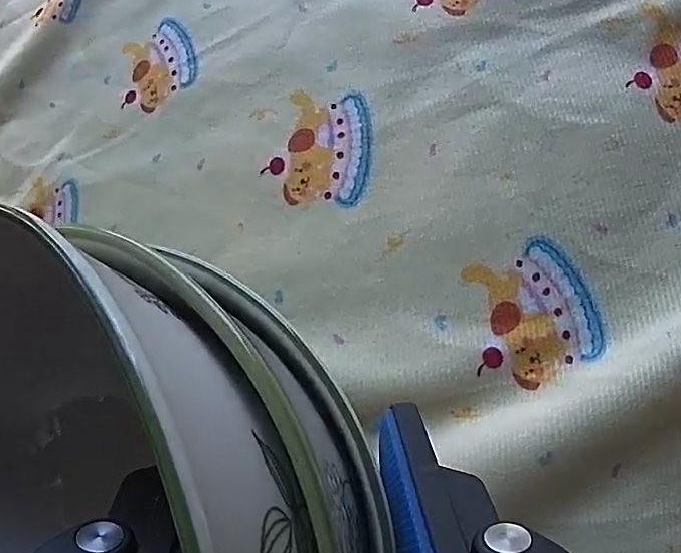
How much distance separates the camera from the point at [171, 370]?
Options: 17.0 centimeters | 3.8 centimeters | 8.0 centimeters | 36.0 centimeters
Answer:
8.0 centimeters
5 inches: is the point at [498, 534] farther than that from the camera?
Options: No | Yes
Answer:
No
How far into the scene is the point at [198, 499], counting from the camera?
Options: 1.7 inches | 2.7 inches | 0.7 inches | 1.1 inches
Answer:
2.7 inches
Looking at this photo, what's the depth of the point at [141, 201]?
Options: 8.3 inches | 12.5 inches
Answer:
8.3 inches
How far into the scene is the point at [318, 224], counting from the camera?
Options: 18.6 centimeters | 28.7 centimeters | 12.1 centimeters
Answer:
18.6 centimeters
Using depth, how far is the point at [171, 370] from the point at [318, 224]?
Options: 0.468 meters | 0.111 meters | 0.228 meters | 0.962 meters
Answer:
0.111 meters
